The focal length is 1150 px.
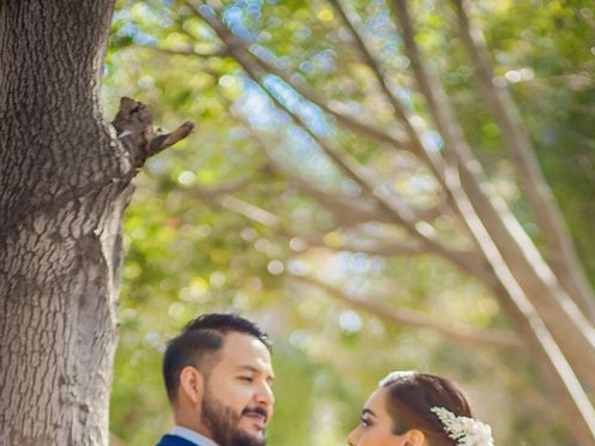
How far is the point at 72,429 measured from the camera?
367 cm

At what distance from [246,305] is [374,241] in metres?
1.47

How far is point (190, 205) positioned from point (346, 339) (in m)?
3.91

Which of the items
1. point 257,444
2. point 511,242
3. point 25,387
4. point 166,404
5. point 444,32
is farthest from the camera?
point 166,404

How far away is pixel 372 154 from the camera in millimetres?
11636

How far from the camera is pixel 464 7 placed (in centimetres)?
808

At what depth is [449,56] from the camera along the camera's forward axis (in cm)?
1050

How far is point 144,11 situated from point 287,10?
1.02m

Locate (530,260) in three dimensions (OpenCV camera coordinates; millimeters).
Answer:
(1660, 269, 8200)

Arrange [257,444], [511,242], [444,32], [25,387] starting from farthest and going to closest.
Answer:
[444,32] → [511,242] → [257,444] → [25,387]

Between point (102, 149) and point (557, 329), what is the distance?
492 centimetres

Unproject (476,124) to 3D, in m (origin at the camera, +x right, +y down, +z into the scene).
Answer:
(1.75, -0.97, 11.28)

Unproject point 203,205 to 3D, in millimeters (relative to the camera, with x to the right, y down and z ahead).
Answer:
(-823, -152, 10029)

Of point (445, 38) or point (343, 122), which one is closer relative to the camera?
point (343, 122)

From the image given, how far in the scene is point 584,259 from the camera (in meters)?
12.1

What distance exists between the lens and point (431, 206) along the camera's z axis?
10997 mm

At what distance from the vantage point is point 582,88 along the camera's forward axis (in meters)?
10.0

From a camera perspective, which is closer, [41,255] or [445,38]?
[41,255]

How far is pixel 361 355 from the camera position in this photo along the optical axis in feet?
58.1

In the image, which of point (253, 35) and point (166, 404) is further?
point (166, 404)

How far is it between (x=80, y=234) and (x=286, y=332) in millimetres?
14937

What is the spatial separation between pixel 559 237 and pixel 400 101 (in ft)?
6.64

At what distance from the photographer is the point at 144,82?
29.9 ft
